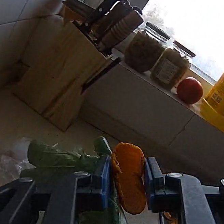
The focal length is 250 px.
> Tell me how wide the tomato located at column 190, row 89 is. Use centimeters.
7.1 centimeters.
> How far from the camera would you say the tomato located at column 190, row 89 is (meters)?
0.661 meters.
